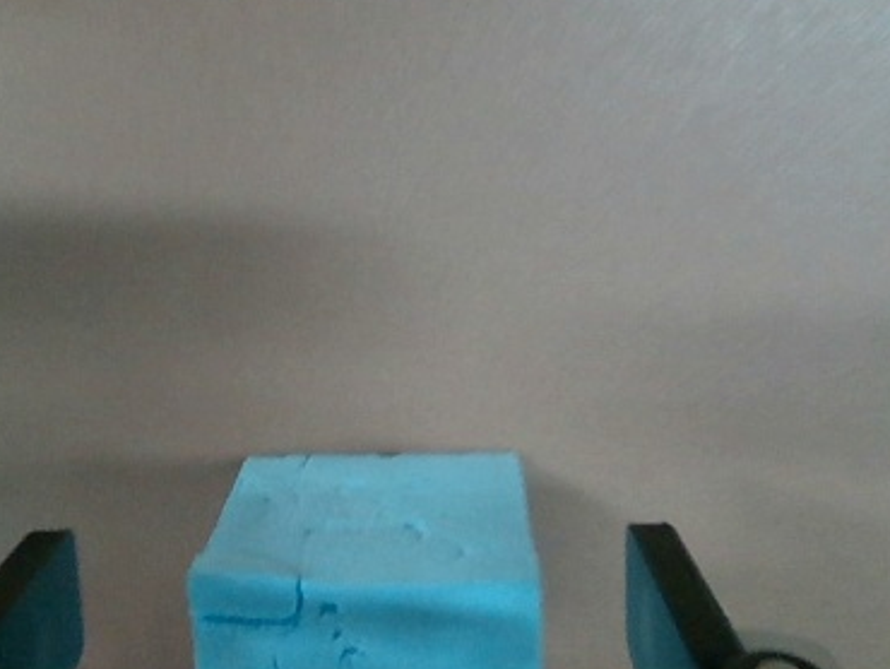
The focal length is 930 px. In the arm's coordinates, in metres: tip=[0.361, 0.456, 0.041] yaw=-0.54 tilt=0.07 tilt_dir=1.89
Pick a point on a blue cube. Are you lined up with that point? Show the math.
Blue cube: at (364, 619)
Going straight down, the gripper lands at: (356, 537)
Gap right in the image ≈ 0.003 m
Gap up in the image ≈ -0.007 m
Image right, in the arm's axes = (cos(yaw), sin(yaw)) = (cos(-0.54), sin(-0.54)) = (0.858, -0.514)
Image up, in the arm's axes = (-sin(yaw), cos(yaw)) = (0.514, 0.858)
Move = gap right * image right + gap up * image up = 0.003 * (0.858, -0.514) + (-0.007) * (0.514, 0.858) = (-0.001, -0.008) m
Target = tip + move = (0.361, 0.456) + (-0.001, -0.008) = (0.360, 0.448) m
Length of the move = sqrt((-0.001)^2 + (-0.008)^2) = 0.008 m
Lined up (within 0.02 m)? 0.008 < 0.02, so yes
